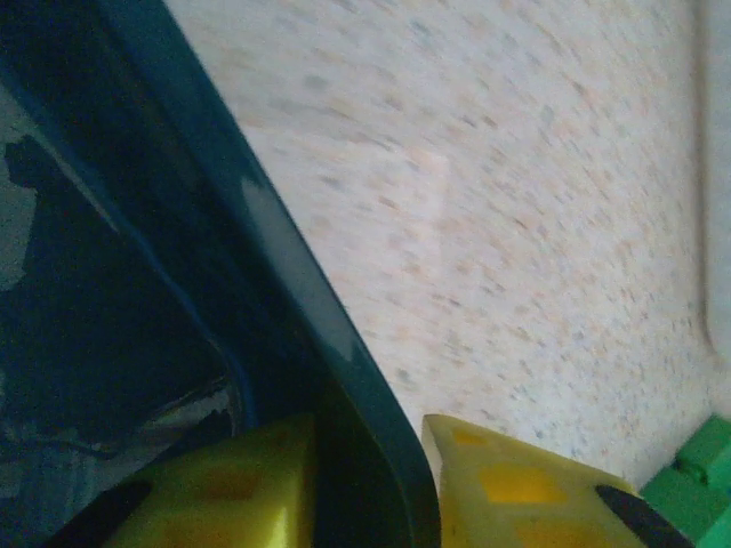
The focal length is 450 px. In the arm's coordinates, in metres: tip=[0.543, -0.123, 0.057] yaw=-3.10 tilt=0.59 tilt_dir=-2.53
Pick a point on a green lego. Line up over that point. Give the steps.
Green lego: pixel (691, 485)
Spot straight below the gripper: (308, 377)
Offset right in the picture ~ 0.202 m
Offset up in the picture ~ -0.096 m
Picture right, in the arm's axes = (cos(yaw), sin(yaw)) = (cos(-3.10), sin(-3.10)) = (-0.999, -0.042)
Picture up, in the arm's axes = (-sin(yaw), cos(yaw)) = (0.042, -0.999)
Move = offset right * picture right + offset up * picture up = 0.202 * (-0.999, -0.042) + (-0.096) * (0.042, -0.999) = (-0.206, 0.087) m
Goal = tip + move = (0.543, -0.123) + (-0.206, 0.087) = (0.337, -0.036) m
Distance to move = sqrt((-0.206)**2 + 0.087**2) = 0.224 m
Lined up before moving (within 0.02 m)? 0.224 >= 0.02, so no
